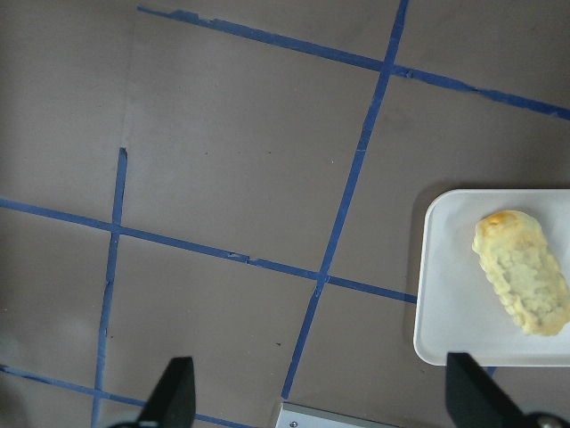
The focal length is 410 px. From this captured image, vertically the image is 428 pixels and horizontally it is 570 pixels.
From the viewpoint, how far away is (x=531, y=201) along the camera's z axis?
0.439 metres

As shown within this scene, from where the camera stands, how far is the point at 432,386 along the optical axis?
1.713 ft

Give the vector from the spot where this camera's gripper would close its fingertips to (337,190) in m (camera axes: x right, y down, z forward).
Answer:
(0.043, -0.083, 0.286)

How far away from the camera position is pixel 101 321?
0.514 meters

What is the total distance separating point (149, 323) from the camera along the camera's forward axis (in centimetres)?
51.2

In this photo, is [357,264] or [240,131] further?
[357,264]

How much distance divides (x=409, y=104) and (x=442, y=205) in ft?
0.372

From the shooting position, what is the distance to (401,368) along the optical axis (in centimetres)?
51.6

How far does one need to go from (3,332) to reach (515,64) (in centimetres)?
66.7

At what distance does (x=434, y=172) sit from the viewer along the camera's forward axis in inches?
17.16

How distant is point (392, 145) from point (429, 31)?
0.112 m

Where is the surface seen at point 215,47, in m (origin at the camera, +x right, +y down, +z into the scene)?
(-0.069, -0.163, 0.406)

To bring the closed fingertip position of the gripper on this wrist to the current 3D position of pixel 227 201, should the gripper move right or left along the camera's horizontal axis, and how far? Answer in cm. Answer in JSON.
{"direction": "left", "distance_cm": 7.7}

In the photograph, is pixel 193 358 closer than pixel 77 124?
No

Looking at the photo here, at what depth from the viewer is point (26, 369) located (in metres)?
0.545

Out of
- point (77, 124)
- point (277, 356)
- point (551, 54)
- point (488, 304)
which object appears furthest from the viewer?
point (277, 356)

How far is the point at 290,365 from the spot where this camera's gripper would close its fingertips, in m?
0.385

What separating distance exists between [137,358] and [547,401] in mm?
525

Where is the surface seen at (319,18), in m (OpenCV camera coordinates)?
(0.031, -0.186, 0.394)

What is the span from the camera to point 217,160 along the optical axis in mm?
442

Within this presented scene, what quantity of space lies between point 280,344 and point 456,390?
39.7cm

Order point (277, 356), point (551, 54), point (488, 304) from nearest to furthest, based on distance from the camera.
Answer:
point (551, 54)
point (488, 304)
point (277, 356)

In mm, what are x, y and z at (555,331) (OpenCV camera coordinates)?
(287, 125, 441)

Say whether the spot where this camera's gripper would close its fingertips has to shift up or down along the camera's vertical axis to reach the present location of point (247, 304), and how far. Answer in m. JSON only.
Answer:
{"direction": "down", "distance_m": 0.051}

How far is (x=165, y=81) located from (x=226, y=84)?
2.46 inches

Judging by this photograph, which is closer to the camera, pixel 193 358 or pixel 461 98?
pixel 461 98

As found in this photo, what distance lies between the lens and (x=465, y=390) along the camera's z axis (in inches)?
5.07
